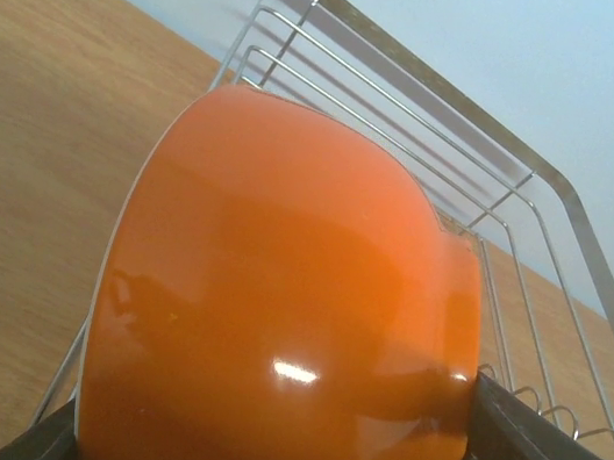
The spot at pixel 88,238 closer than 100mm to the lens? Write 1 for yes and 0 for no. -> 0
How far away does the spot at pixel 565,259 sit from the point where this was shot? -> approx. 520mm
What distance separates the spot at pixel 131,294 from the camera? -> approx. 69mm
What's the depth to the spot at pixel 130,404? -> approx. 67mm
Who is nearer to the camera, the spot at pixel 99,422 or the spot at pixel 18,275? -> the spot at pixel 99,422
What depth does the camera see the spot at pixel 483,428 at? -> approx. 70mm
